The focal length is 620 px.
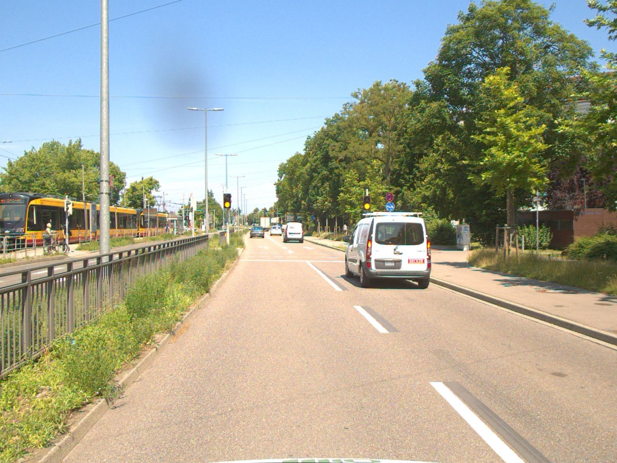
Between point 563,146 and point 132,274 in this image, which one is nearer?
point 132,274

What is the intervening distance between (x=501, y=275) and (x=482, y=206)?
1874cm

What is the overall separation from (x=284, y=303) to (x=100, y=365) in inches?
291

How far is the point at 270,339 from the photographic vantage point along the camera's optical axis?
333 inches

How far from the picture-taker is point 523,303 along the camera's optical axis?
11902mm

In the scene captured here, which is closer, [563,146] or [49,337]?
[49,337]

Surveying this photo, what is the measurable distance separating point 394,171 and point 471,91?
3120 centimetres

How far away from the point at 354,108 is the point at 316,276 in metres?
46.8

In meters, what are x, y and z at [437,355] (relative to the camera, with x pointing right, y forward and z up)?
(1.53, 7.45, -1.41)

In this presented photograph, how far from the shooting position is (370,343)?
8052 mm

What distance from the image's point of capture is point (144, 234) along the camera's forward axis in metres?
64.9

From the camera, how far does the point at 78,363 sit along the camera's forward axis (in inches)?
203

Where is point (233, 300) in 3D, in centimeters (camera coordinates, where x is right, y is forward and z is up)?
(-156, 1284, -135)

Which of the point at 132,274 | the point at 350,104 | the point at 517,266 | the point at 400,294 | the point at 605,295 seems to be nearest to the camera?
the point at 132,274

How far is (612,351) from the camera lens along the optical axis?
7811 millimetres

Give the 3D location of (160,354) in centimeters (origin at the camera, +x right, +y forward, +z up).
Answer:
(-171, 720, -136)

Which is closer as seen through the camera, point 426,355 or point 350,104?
point 426,355

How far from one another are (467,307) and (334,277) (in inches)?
278

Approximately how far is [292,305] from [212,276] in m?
4.08

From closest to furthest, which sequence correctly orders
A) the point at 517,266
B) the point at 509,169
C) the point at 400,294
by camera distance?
the point at 400,294
the point at 517,266
the point at 509,169

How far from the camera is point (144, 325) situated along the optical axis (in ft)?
25.0

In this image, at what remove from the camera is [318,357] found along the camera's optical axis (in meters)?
7.31

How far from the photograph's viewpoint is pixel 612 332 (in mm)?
8682
